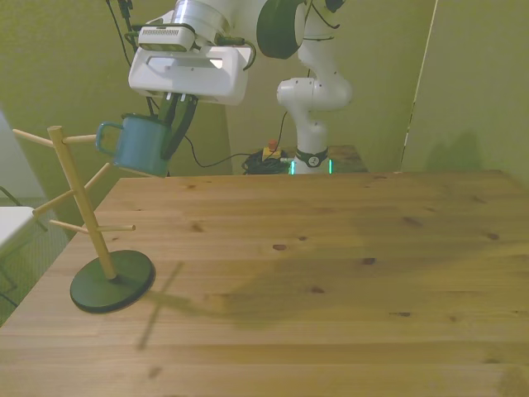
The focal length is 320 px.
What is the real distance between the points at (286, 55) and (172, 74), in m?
0.200
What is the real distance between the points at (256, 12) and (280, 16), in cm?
4.2
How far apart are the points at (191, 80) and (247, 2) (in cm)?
17.6
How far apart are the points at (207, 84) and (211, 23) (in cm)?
9.1
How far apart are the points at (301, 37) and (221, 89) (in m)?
0.198
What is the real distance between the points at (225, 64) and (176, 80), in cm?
8.1
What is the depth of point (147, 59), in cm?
51.1
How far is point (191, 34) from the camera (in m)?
0.464
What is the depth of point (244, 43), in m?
0.464
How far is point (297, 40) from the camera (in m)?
0.543
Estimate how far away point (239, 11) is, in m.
0.530
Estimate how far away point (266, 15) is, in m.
0.512
